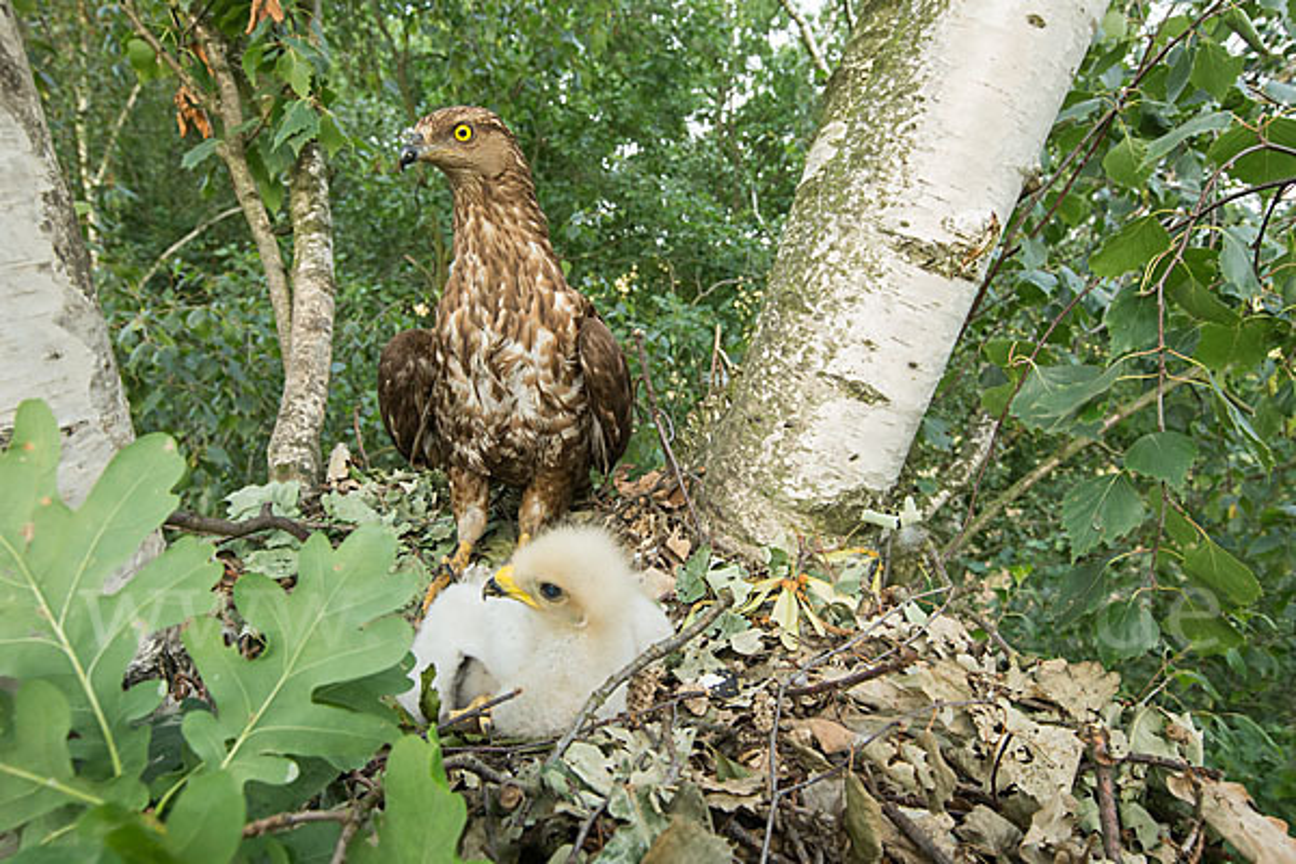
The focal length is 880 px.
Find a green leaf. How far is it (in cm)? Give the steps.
Location: (303, 662)
Edges: (223, 767), (394, 538)
Apparent size = sqrt((394 - 223)^2 + (767 - 538)^2) = 286 px
Physical size: about 11.2 cm
Distance from the camera = focal length * physical size / apparent size = 880 * 11.2 / 286 = 34.5 cm
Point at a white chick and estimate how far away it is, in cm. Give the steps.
Location: (538, 633)
Edges: (398, 698), (640, 586)
Apparent size = sqrt((640 - 398)^2 + (698 - 586)^2) = 267 px
Physical size: about 18.3 cm
Distance from the camera = focal length * physical size / apparent size = 880 * 18.3 / 267 = 60.3 cm
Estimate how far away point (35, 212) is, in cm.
38.4
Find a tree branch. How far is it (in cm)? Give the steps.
Location: (247, 184)
Edges: (199, 20), (286, 374)
Apparent size = sqrt((286 - 199)^2 + (374 - 20)^2) = 365 px
Physical size: about 38.4 cm
Distance from the camera = focal length * physical size / apparent size = 880 * 38.4 / 365 = 92.6 cm
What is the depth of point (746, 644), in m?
0.58
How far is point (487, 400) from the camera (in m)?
0.80
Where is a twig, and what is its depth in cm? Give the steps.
Location: (1050, 467)
Edges: (940, 554), (1191, 379)
Apparent size = sqrt((1191 - 940)^2 + (554 - 379)^2) = 306 px
Physical size: about 34.9 cm
Distance from the camera = focal length * physical size / apparent size = 880 * 34.9 / 306 = 100.4 cm
